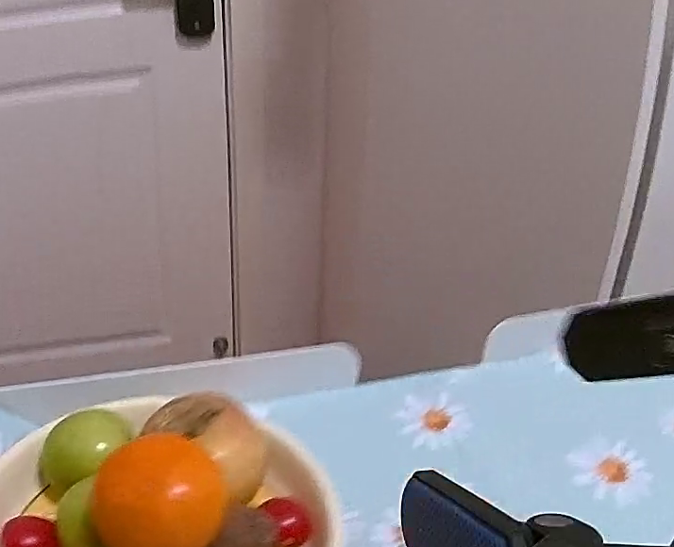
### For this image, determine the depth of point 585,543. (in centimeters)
I'd estimate 9.4 centimeters.

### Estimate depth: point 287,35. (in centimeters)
Close to 123.1 centimeters.

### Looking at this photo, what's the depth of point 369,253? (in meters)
Roughly 1.245 meters.

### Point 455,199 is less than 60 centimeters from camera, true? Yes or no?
No

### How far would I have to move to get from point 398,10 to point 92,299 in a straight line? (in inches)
Roughly 32.3 inches in a straight line.

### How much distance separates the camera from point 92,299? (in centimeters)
Maybe 135.4 centimeters.

